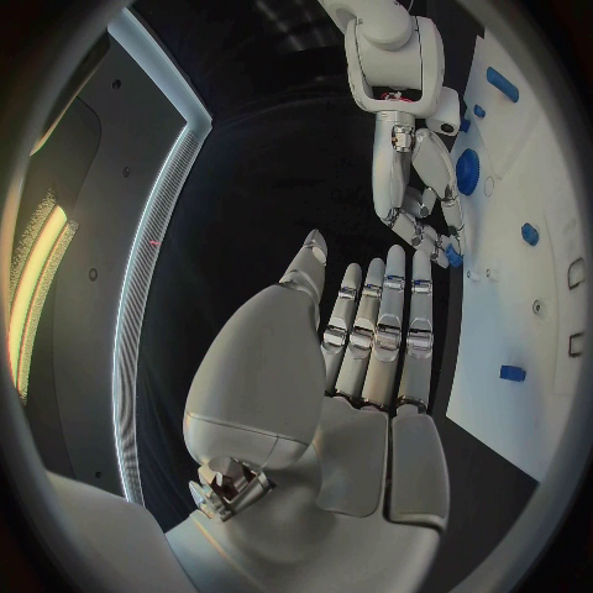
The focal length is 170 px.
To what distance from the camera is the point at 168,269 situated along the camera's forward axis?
2.911 feet

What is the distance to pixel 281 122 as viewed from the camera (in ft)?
2.514

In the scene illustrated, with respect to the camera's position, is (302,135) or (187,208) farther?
(187,208)

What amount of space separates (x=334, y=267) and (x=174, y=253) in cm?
98.4

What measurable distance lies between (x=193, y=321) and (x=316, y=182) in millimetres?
718

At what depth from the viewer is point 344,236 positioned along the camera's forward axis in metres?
0.512

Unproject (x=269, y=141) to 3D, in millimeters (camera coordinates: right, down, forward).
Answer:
(-156, -667, 758)

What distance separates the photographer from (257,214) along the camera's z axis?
0.669 meters

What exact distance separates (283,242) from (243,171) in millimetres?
486

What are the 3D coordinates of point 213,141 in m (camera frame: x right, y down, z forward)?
(-0.719, -1.042, 1.083)

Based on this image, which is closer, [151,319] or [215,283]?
[215,283]

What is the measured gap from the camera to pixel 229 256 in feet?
2.236

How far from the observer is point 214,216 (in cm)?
79.2

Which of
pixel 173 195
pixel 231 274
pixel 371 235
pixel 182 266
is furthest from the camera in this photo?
pixel 173 195

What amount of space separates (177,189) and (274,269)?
124.3cm

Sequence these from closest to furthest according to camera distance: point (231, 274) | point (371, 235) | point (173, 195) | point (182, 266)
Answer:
point (371, 235) → point (231, 274) → point (182, 266) → point (173, 195)

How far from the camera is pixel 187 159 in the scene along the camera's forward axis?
3.678 feet

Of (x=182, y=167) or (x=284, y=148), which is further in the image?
(x=182, y=167)

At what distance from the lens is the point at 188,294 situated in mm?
746

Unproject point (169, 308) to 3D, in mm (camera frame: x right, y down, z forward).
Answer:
(-732, 50, 797)

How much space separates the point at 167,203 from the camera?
3.410 ft

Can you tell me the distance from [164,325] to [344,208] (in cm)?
102.6

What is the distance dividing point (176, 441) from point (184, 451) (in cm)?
7.8
